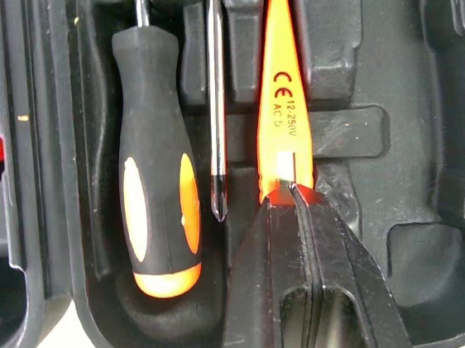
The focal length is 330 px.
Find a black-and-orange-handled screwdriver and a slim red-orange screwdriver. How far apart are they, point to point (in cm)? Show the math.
Black-and-orange-handled screwdriver: pixel (158, 204), depth ≈ 9.5 cm
Slim red-orange screwdriver: pixel (283, 104), depth ≈ 10.2 cm
Offset in the image plane ≈ 4.8 cm
Depth offset = 10.2 - 9.5 = 0.7 cm
Total distance = √(offset in the image plane² + depth offset²) = √(4.8² + 0.7²) = 4.9 cm
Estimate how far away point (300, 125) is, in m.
0.103
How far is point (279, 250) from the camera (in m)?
0.065
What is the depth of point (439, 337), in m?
0.098
